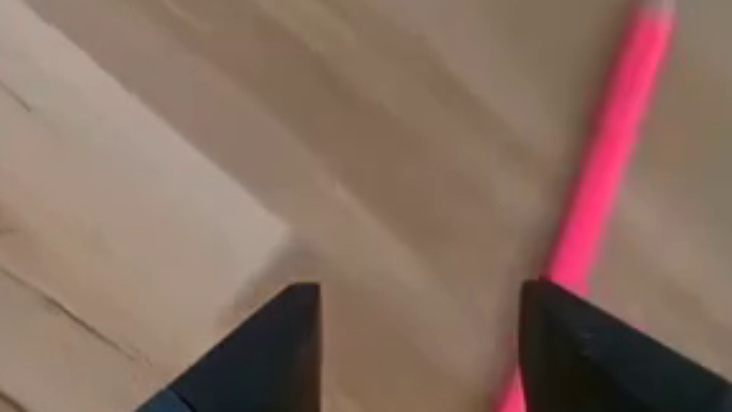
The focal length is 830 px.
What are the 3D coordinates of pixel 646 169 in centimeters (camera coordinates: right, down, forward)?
(6.0, -0.8, 17.5)

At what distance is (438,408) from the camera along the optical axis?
200 millimetres

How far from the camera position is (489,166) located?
0.588ft

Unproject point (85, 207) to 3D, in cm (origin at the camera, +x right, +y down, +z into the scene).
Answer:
(-6.7, 0.0, 19.4)

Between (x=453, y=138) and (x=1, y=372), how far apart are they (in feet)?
0.435

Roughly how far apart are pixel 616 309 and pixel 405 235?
5.0 centimetres

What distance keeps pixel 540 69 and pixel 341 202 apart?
5.2cm

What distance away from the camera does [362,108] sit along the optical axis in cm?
17.8

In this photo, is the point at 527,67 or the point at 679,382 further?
the point at 527,67

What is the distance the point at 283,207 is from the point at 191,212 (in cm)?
2.2

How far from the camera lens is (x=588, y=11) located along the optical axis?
16.6cm

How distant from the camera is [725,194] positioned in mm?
175

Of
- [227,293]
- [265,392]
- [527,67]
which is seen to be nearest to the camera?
[265,392]

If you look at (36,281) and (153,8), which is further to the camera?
(36,281)

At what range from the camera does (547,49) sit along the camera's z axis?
0.556ft

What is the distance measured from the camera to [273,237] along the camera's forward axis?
0.191 m

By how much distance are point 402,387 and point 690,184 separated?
3.18 inches

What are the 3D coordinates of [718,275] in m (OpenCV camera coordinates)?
(0.077, 0.015, 0.181)

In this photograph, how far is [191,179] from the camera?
0.189m

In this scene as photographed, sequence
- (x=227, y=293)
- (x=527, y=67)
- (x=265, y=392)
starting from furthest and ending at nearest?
1. (x=227, y=293)
2. (x=527, y=67)
3. (x=265, y=392)

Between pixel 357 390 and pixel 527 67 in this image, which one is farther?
pixel 357 390

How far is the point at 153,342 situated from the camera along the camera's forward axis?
0.670ft

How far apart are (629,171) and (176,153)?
10.0 cm
